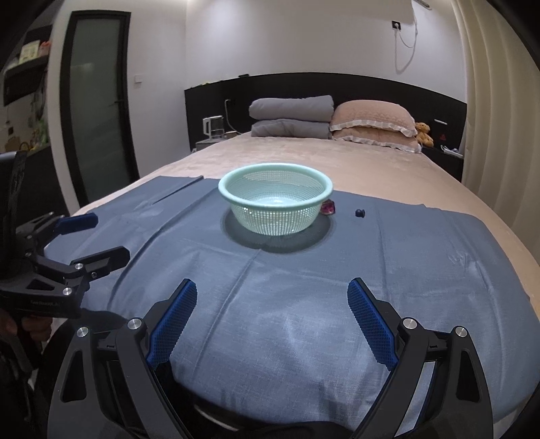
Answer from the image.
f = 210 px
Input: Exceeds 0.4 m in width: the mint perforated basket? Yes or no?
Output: No
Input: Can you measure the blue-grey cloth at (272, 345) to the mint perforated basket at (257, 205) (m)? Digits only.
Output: 0.186
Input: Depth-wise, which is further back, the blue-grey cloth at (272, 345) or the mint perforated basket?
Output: mint perforated basket
